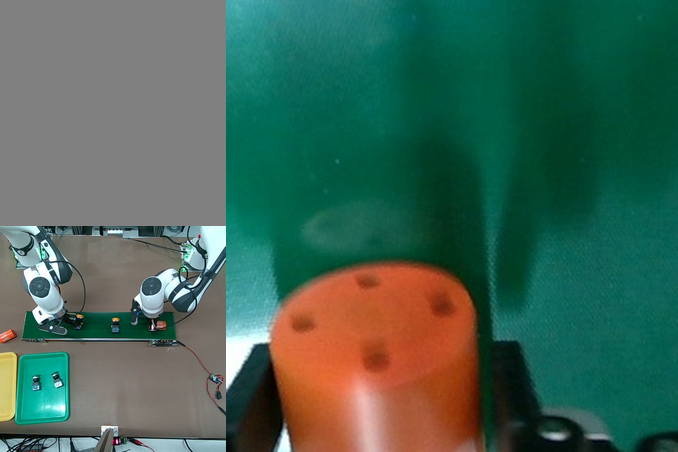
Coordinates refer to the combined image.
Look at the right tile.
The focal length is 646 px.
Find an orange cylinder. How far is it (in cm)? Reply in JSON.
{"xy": [374, 374], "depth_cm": 12.4}
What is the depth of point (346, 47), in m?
0.14
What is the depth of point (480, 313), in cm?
16.1
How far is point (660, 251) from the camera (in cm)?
15.7
